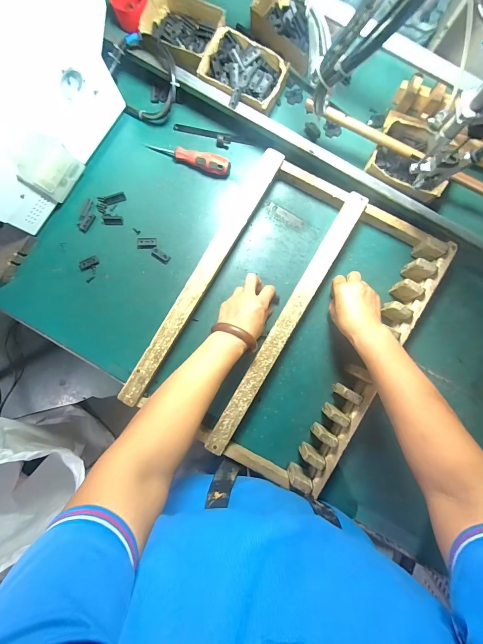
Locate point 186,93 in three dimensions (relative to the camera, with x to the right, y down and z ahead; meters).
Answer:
(-0.101, -0.422, 0.576)

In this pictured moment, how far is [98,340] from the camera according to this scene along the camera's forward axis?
1.926 feet

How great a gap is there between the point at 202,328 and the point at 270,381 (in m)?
0.16

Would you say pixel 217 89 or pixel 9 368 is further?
pixel 9 368

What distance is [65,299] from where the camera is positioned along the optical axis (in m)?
0.59

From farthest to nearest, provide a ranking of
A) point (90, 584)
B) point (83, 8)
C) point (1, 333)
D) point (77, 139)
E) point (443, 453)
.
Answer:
point (1, 333), point (77, 139), point (83, 8), point (443, 453), point (90, 584)

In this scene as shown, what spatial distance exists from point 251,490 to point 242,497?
0.03 m

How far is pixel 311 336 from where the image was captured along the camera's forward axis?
0.58 meters

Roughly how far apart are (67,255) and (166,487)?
474 millimetres

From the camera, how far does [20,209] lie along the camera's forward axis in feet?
1.72

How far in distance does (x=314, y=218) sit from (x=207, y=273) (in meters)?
0.23

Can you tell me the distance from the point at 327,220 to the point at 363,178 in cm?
9.0

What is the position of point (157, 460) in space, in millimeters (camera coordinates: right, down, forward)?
(-86, 143, 320)

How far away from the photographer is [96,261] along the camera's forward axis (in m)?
0.59

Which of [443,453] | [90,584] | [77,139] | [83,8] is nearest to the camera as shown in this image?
[90,584]

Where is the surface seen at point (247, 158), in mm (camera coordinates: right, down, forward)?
(11, -308, 587)

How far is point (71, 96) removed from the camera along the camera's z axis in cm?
48.0

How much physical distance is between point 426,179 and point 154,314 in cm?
49.1

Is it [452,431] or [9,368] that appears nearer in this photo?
[452,431]

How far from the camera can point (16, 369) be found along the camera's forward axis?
4.834ft

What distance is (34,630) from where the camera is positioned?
6.82 inches

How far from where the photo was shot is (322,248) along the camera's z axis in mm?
542
